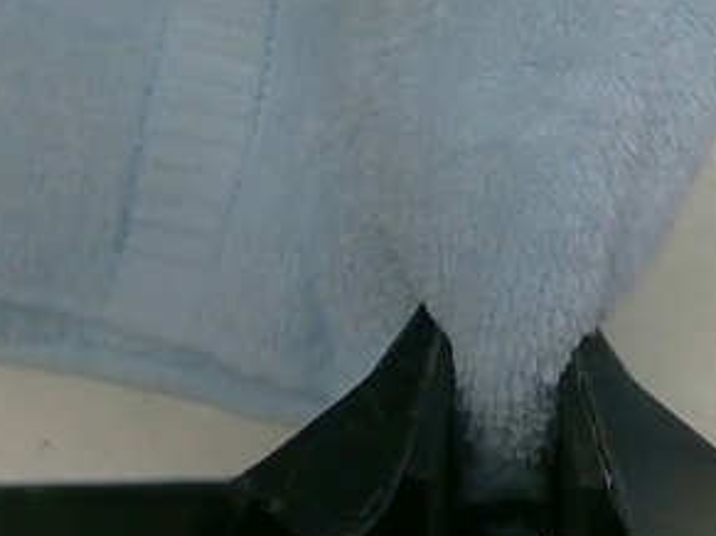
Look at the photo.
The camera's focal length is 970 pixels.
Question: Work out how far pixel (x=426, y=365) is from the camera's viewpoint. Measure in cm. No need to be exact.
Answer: Estimated at 11 cm.

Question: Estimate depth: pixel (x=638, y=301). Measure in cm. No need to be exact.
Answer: 19 cm.

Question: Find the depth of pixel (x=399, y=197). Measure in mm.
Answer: Roughly 144 mm from the viewpoint.

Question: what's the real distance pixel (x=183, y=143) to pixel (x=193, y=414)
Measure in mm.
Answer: They're about 57 mm apart.

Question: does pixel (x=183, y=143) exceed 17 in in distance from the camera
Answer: no

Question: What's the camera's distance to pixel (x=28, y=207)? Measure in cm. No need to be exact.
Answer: Pixel (x=28, y=207) sits about 20 cm away.

